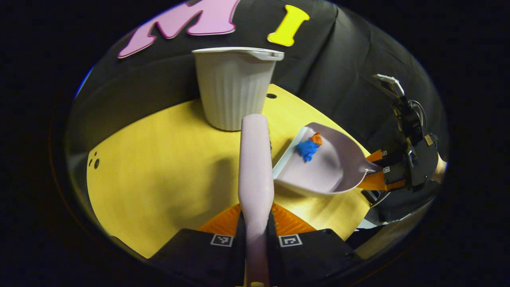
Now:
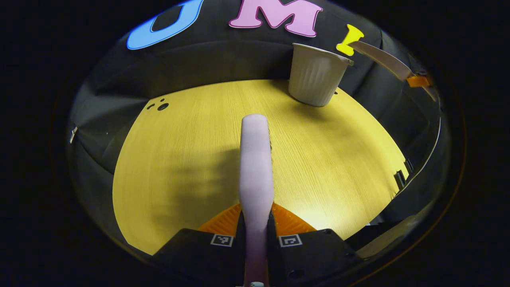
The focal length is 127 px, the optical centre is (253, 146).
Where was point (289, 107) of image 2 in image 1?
hidden
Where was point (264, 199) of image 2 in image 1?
moved
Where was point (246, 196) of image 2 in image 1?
moved
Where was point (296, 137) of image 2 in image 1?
hidden
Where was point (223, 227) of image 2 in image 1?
on the gripper
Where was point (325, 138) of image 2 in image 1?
hidden
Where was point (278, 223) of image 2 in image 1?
on the gripper
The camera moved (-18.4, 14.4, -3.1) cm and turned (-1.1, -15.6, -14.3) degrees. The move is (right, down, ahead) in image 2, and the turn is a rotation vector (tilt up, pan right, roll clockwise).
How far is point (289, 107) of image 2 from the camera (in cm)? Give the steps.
Match in image 1: hidden, so can't triangulate
Depth ≈ 39.9 cm
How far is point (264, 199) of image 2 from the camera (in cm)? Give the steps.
Match in image 1: it moved, so can't triangulate
Depth ≈ 10.7 cm
